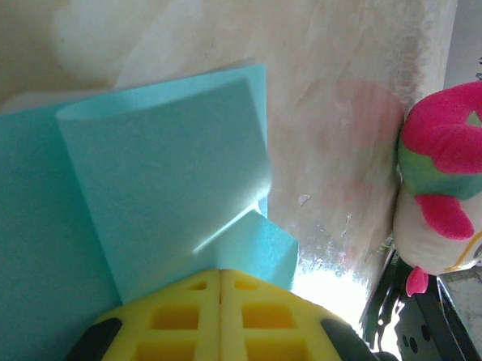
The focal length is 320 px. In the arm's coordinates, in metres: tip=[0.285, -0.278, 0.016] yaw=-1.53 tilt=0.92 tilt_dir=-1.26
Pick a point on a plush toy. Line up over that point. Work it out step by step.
Plush toy: at (441, 175)
Spot straight below the gripper: (206, 279)
Offset right in the image ≈ 0.243 m
Offset up in the image ≈ -0.009 m (as if seen from straight overhead; perspective puts the point's pixel above the landing spot)
Image right, in the arm's axes = (cos(yaw), sin(yaw)) = (cos(-1.53), sin(-1.53)) = (0.041, -0.999)
Image up, in the arm's axes = (-sin(yaw), cos(yaw)) = (0.999, 0.041)
Move = offset right × image right + offset up × image up = 0.243 × (0.041, -0.999) + (-0.009) × (0.999, 0.041) = (0.001, -0.243) m
Goal = tip + move = (0.285, -0.278) + (0.001, -0.243) = (0.286, -0.521) m
Length of the move = √(0.001² + (-0.243)²) = 0.243 m
Lined up before the move (within 0.02 m)? 0.243 ≥ 0.02, so no
